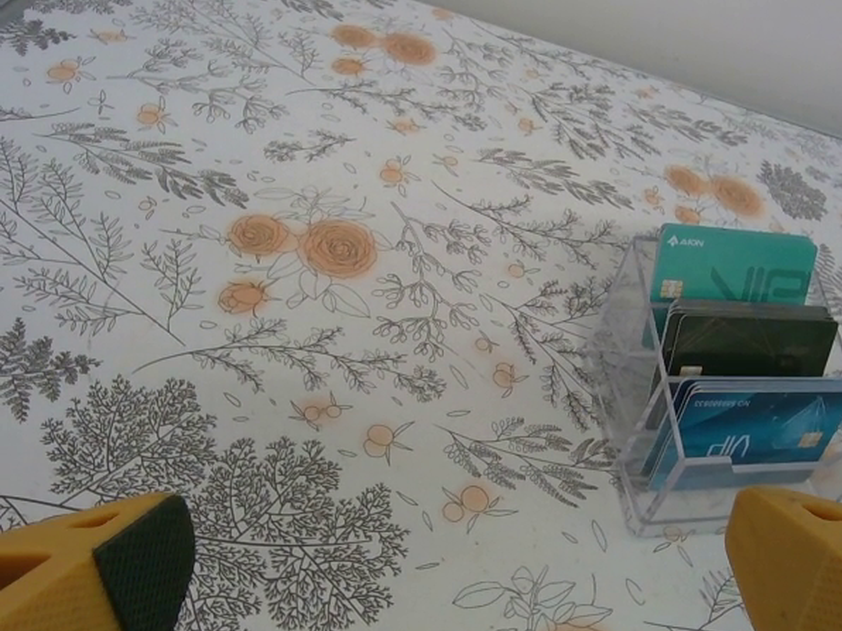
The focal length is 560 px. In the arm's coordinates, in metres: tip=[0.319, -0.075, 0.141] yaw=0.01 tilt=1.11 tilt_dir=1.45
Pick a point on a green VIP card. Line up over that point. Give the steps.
Green VIP card: at (704, 261)
Spot straight below the gripper: (366, 628)
Gap right in the picture ~ 0.133 m
Gap up in the picture ~ 0.142 m
Picture right, in the arm's axes = (cos(yaw), sin(yaw)) = (cos(0.01), sin(0.01)) = (1.000, 0.010)
Picture up, in the arm's axes = (-sin(yaw), cos(yaw)) = (-0.010, 1.000)
Move = gap right * picture right + gap up * picture up = 0.133 * (1.000, 0.010) + 0.142 * (-0.010, 1.000) = (0.132, 0.143) m
Target = tip + move = (0.319, -0.075) + (0.132, 0.143) = (0.451, 0.068) m
Distance to move = sqrt(0.132**2 + 0.143**2) = 0.195 m
Lined up to begin with (within 0.02 m)? 0.195 >= 0.02, so no
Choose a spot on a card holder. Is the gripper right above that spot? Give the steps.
Card holder: at (623, 349)
Spot straight below the gripper: (366, 628)
Gap right in the picture ~ 0.103 m
Gap up in the picture ~ 0.110 m
Picture right, in the arm's axes = (cos(yaw), sin(yaw)) = (cos(0.01), sin(0.01)) = (1.000, 0.010)
Picture up, in the arm's axes = (-sin(yaw), cos(yaw)) = (-0.010, 1.000)
Move = gap right * picture right + gap up * picture up = 0.103 * (1.000, 0.010) + 0.110 * (-0.010, 1.000) = (0.102, 0.111) m
Target = tip + move = (0.319, -0.075) + (0.102, 0.111) = (0.421, 0.036) m
Distance to move = sqrt(0.102**2 + 0.111**2) = 0.151 m
Lined up (within 0.02 m)? 0.151 >= 0.02, so no
